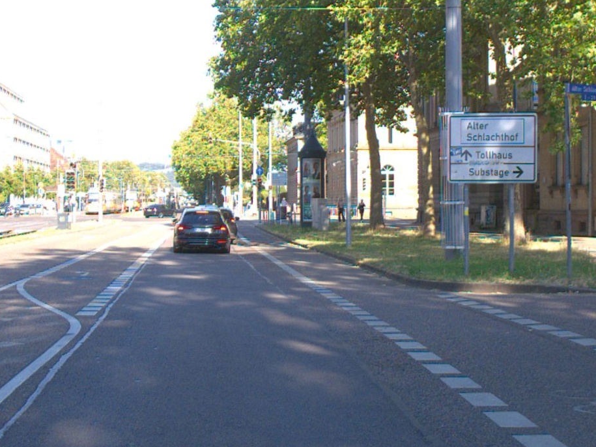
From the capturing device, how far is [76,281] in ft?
66.5

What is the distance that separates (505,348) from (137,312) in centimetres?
548

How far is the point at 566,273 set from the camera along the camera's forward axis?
18730mm

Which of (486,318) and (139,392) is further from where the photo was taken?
(486,318)

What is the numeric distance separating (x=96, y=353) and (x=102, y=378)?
1.50 m

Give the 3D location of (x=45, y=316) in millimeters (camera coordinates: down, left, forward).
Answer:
(1128, 3227, 13357)

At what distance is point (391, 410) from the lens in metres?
7.41

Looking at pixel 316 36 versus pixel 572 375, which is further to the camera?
pixel 316 36

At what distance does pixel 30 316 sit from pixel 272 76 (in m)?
41.2

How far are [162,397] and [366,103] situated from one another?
1709 inches

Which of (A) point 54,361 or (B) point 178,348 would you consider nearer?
(A) point 54,361

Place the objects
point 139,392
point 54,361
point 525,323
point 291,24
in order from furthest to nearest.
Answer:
point 291,24, point 525,323, point 54,361, point 139,392

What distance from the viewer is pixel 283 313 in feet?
45.9

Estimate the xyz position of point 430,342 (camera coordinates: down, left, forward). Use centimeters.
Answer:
(115, -134, 1080)

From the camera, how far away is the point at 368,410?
24.3 feet

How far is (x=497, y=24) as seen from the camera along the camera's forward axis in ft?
88.1

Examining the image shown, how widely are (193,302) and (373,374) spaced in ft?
23.2

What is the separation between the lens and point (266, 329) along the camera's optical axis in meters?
12.0

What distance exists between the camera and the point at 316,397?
784 cm

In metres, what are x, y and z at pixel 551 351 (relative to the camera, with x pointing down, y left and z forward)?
(1.16, -2.40, 10.15)

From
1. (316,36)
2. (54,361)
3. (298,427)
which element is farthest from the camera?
(316,36)

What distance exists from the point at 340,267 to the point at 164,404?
19.1 meters

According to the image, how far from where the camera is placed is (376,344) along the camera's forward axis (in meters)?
10.7
